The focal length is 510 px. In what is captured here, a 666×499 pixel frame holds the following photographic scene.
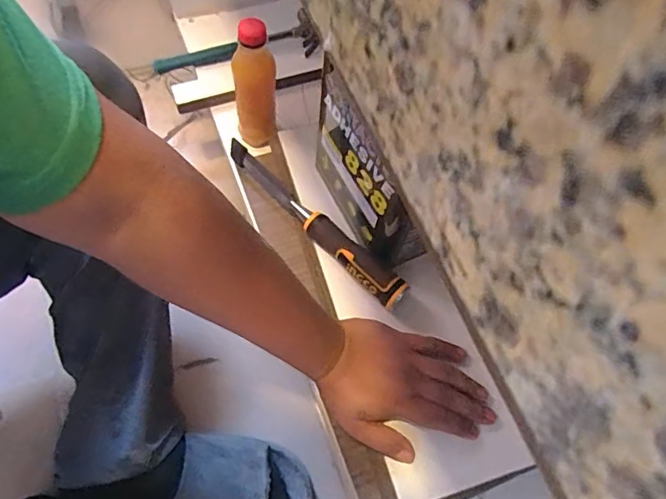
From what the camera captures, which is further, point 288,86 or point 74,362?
point 288,86

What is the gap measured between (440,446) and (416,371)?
0.08m

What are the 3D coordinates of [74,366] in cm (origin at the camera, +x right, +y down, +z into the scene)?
(-27.0, 12.2, 53.4)

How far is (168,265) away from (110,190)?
6.9 cm

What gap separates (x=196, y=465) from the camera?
565 mm

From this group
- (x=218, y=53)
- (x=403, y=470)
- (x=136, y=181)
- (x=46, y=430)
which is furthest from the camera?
(x=218, y=53)

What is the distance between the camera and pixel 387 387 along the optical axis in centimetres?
47.2

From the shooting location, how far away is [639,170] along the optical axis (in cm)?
3.8

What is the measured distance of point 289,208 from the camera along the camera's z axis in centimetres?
60.3

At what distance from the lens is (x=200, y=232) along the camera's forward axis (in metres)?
0.34

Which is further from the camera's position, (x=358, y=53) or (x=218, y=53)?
(x=218, y=53)

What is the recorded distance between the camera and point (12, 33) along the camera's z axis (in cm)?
24.2

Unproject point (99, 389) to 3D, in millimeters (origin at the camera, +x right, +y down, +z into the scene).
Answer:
(-240, 143, 527)

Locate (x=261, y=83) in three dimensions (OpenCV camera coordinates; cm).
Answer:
(-8.4, -19.5, 59.1)

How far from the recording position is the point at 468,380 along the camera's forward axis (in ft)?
1.68

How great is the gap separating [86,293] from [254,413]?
0.930 feet

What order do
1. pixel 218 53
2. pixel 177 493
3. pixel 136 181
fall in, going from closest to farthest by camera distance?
1. pixel 136 181
2. pixel 177 493
3. pixel 218 53

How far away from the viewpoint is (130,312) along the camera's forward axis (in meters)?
0.51

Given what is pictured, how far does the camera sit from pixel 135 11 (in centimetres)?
110.4

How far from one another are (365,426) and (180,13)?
2.221ft

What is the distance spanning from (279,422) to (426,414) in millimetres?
266

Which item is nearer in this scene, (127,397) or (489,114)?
(489,114)

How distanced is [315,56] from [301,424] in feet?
1.68
